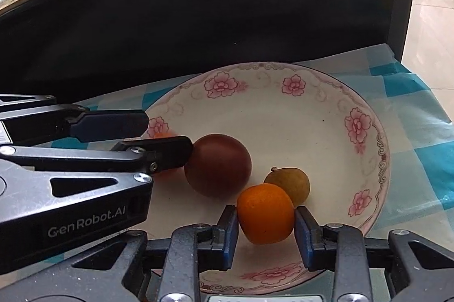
Prompt: If the dark red round fruit at (219, 166) slides right in the image, does the sideways gap between it and the small yellow-brown fruit at (289, 179) get smaller?
Response: yes

Prompt: Tap the dark red round fruit at (219, 166) on its side nearest the small yellow-brown fruit at (289, 179). Does it scoot left or right as the camera sees it?
Response: left

